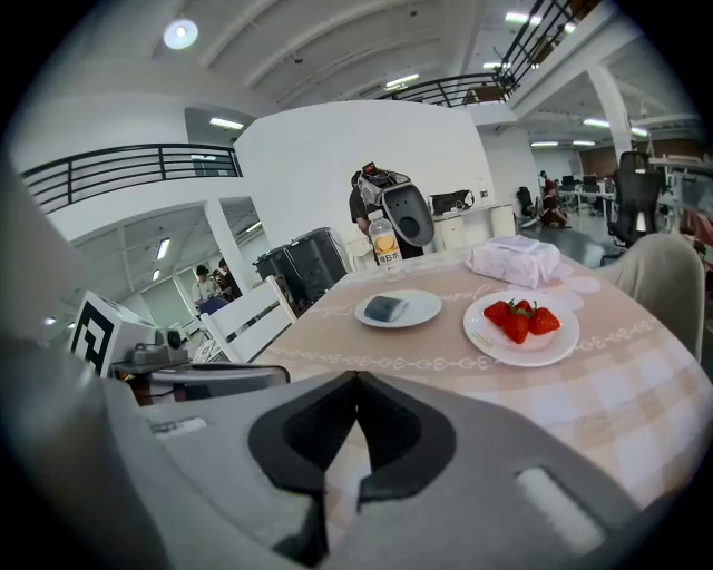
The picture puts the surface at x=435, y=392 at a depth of 0.2 ft.
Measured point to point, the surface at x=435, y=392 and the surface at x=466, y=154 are 8.6 ft apart.
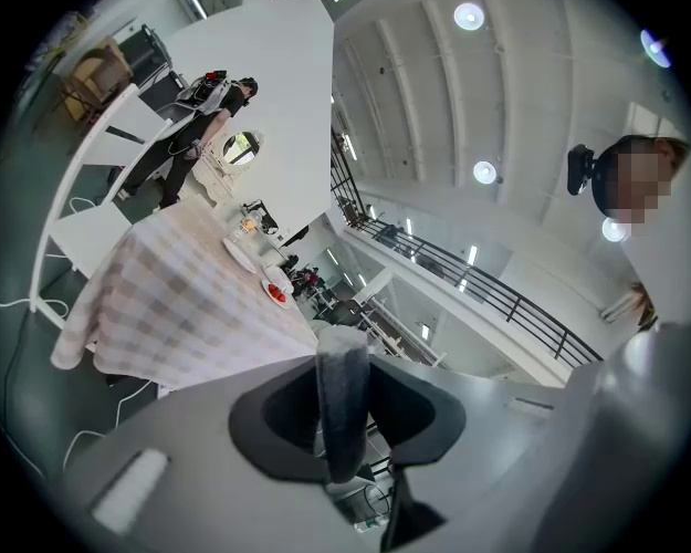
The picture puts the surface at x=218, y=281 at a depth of 1.1 ft.
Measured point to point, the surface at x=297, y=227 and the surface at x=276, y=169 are 3.4 ft apart.
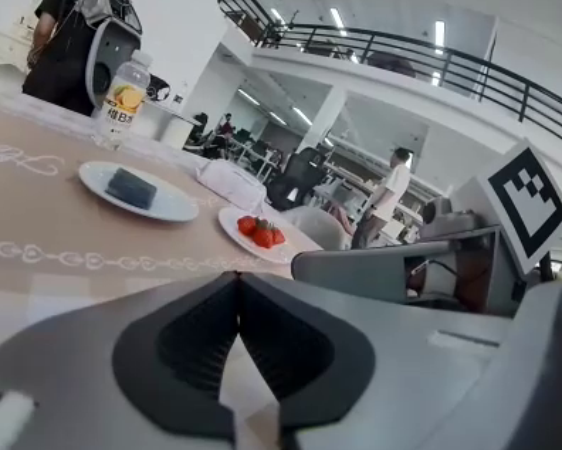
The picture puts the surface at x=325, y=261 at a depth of 0.5 ft.
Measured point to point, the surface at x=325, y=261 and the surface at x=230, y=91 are 17.9 ft apart.
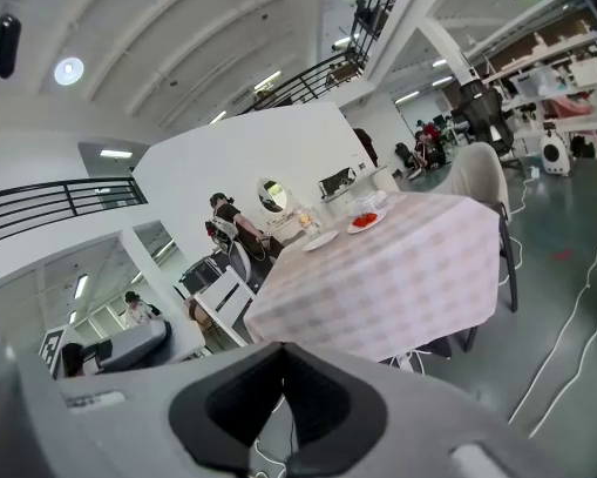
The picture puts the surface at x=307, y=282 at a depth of 1.5 ft.
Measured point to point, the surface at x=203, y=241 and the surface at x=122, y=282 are 10.9 ft apart.
